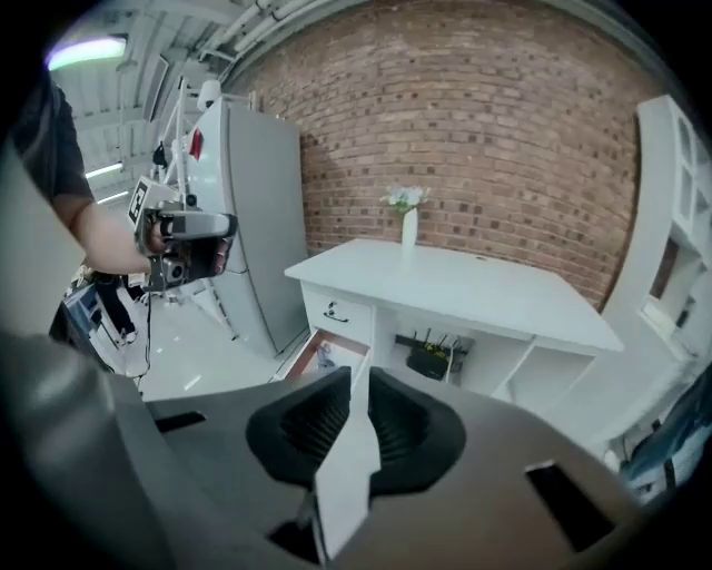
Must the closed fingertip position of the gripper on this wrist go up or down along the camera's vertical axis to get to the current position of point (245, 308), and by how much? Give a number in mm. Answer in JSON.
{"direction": "down", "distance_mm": 94}

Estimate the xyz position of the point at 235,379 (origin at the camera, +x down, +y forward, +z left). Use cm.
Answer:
(64.2, 90.4, 84.6)

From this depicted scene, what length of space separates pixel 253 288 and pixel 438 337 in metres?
1.238

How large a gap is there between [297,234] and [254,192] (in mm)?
419

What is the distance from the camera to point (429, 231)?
2.890 ft

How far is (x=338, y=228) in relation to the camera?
3.674 feet

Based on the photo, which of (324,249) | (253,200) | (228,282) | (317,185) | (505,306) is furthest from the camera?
(324,249)

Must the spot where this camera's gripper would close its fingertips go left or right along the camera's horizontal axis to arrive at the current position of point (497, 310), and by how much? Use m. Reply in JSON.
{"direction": "right", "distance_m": 0.391}

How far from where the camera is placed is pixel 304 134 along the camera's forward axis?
893 millimetres

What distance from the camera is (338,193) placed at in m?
1.004

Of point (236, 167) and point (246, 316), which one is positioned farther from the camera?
point (246, 316)

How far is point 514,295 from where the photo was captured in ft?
1.477

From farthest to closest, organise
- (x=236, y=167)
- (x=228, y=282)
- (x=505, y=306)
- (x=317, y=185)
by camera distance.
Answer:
(x=317, y=185)
(x=228, y=282)
(x=236, y=167)
(x=505, y=306)

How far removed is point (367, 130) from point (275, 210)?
0.705 meters

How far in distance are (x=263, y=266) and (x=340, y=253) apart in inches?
18.64

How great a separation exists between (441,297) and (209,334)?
1.831 m

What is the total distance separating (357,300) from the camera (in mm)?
582

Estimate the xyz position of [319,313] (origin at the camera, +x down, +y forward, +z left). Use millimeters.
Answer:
(124, 712, 172)

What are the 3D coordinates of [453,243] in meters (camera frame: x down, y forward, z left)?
(-0.232, 0.853, -0.522)

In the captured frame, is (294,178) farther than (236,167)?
Yes

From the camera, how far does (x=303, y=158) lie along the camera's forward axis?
3.228ft

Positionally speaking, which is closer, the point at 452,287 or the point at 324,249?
the point at 452,287

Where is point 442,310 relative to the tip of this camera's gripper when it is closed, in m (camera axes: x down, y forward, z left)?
(0.012, 0.298, -0.219)

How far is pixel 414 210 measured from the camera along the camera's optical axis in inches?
30.80

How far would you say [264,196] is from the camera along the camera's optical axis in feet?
2.564

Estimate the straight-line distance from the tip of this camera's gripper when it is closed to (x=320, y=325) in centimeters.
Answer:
67.7

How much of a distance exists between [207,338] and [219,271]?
160.7 centimetres
